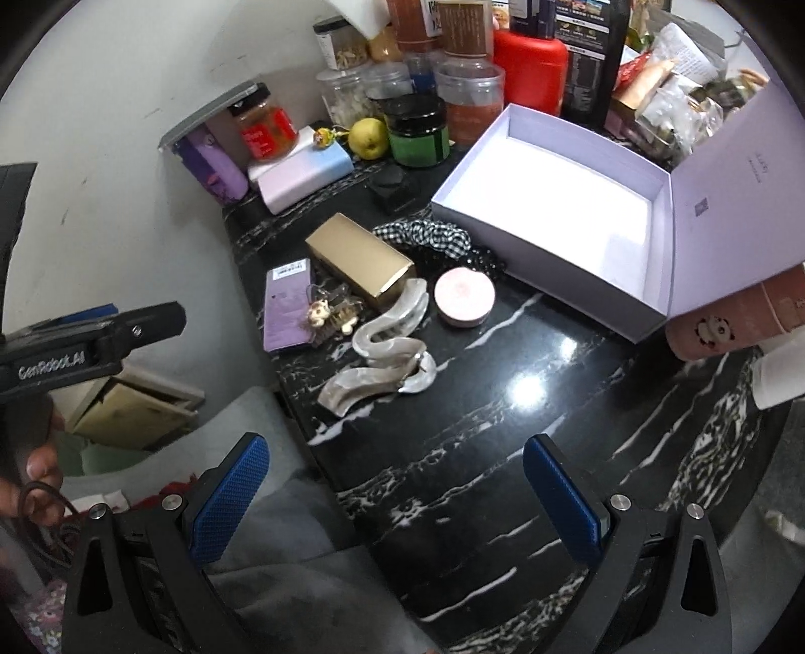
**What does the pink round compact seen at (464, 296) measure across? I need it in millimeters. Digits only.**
53

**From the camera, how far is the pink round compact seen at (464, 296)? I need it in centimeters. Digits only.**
25.9

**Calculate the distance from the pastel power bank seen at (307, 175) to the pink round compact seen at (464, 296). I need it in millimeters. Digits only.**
245

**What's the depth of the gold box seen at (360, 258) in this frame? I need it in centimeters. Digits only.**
26.8

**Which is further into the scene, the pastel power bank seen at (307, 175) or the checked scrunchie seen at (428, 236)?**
pastel power bank

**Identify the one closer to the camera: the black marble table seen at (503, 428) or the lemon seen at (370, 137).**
black marble table

